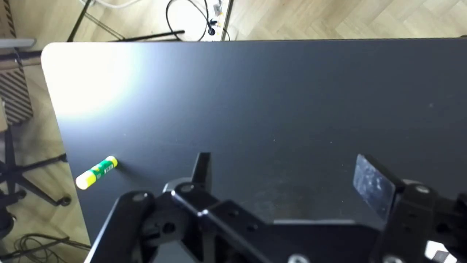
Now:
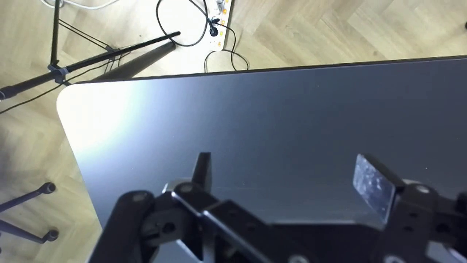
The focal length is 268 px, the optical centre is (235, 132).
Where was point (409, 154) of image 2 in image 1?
[312, 129]
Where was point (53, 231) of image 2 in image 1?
[66, 198]
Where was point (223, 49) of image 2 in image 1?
hidden
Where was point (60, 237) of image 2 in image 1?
[72, 204]
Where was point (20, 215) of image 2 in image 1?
[43, 179]
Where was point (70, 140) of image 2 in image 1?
[49, 88]
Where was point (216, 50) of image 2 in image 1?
hidden
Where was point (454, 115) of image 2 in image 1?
[347, 95]
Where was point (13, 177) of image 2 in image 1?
[41, 144]
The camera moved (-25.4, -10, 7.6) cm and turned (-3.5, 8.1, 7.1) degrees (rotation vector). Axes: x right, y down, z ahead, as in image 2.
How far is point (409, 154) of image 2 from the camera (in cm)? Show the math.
In image 1: (312, 129)
Lens distortion: small
Corrected for the turn = (312, 129) rotated by (3.5, -8.1, -7.1) degrees = (271, 106)
Shift in x = 271 - 409 = -138 px
Pixels from centre = 271 - 235 = 36 px
Depth = (focal length × move right - pixels from centre × move ahead) / shift = (268 × (-25.4) - 36 × 7.6) / (-138) = (-6807.2 - 273.6) / (-138) = -7080.8 / (-138) = 51.3 cm
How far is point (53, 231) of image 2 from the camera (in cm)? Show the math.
In image 1: (66, 198)
Lens distortion: small
Corrected for the turn = (66, 198) rotated by (3.5, -8.1, -7.1) degrees = (21, 211)
Shift in x = 21 - 53 = -32 px
Pixels from centre = 21 - 235 = -214 px
Depth = (focal length × move right - pixels from centre × move ahead) / shift = (268 × (-25.4) - (-214) × 7.6) / (-32) = (-6807.2 - (-1626.4)) / (-32) = -5180.8 / (-32) = 161.9 cm
